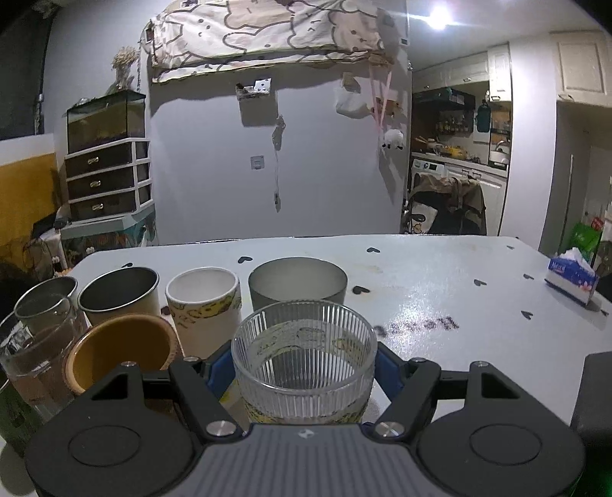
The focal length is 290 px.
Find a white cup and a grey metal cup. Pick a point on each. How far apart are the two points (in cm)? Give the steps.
White cup: at (205, 301), depth ≈ 20.8 cm
Grey metal cup: at (292, 278), depth ≈ 22.9 cm
Offset across the image ≈ 6.8 cm
Depth offset = 22.9 − 20.8 = 2.1 cm
Straight-line distance = √(offset across the image² + depth offset²) = √(6.8² + 2.1²) = 7.1 cm
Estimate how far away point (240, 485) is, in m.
0.04
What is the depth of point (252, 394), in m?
0.12
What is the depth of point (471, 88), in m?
1.92
